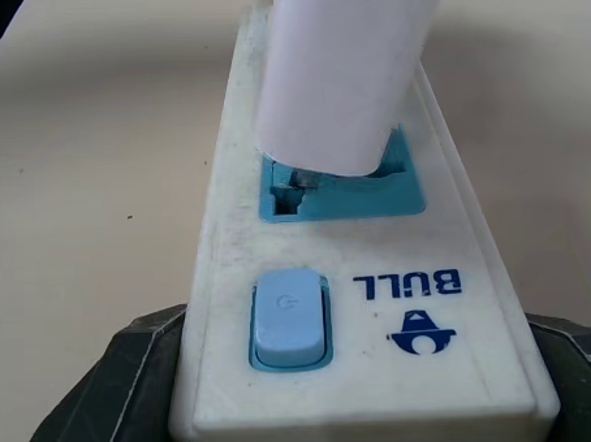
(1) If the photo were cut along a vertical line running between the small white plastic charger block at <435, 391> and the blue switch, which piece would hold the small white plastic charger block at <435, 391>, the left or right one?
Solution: right
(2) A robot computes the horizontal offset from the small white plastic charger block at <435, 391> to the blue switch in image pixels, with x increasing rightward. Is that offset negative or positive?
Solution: negative
